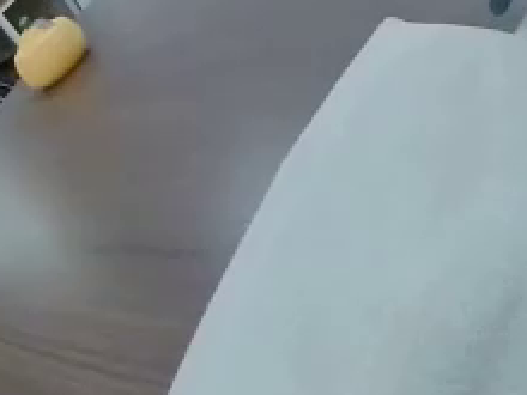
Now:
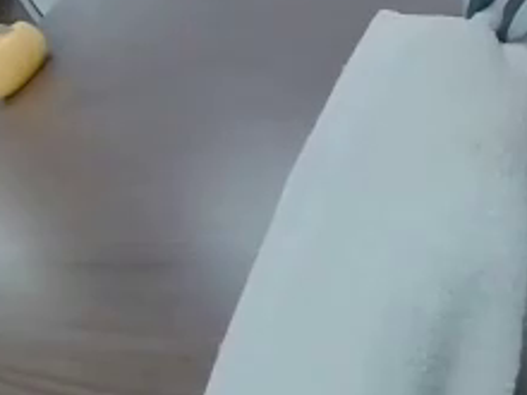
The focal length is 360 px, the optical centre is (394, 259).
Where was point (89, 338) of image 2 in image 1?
[117, 316]
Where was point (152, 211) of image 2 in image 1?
[183, 201]
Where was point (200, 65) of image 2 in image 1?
[233, 65]
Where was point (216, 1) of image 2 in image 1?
[251, 3]
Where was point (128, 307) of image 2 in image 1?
[156, 289]
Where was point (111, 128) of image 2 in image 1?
[147, 121]
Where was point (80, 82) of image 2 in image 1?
[117, 75]
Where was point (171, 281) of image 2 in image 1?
[197, 267]
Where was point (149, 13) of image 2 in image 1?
[186, 11]
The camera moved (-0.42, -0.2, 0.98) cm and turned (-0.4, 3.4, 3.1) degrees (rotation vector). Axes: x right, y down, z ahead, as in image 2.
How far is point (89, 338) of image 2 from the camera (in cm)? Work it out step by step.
Match in image 1: (117, 316)
Lens distortion: too large to triangulate
Estimated depth ≈ 14.8 cm
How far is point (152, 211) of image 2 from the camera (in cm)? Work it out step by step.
Match in image 1: (183, 201)
Lens distortion: too large to triangulate
Estimated depth ≈ 17.7 cm
